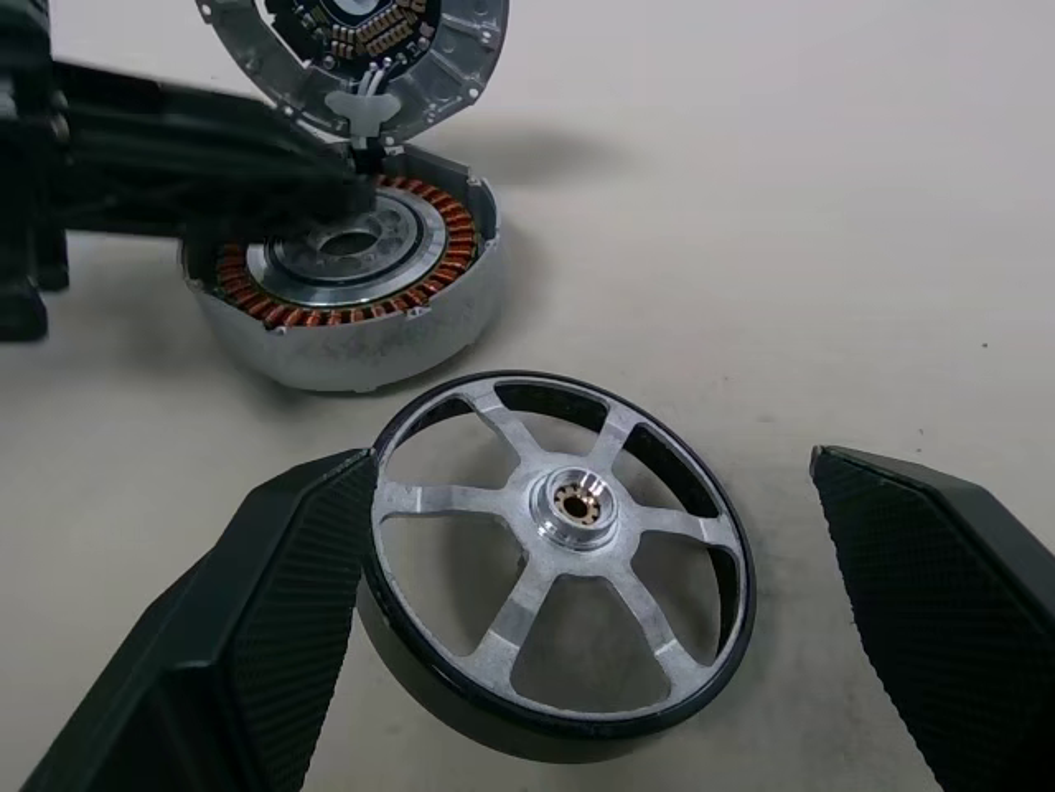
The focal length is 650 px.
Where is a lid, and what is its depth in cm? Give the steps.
Position in the image: (383, 70)
Edges: (246, 72), (490, 72)
Apparent span = 490 - 246 = 244 px
Real span ~ 8.1 cm
Distance = focal length * real span / apparent span = 650 * 8.1 / 244 = 21.6 cm
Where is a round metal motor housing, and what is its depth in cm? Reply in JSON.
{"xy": [365, 355], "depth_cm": 17.8}
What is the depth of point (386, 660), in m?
0.11
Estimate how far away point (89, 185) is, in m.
0.15
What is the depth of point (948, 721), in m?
0.07
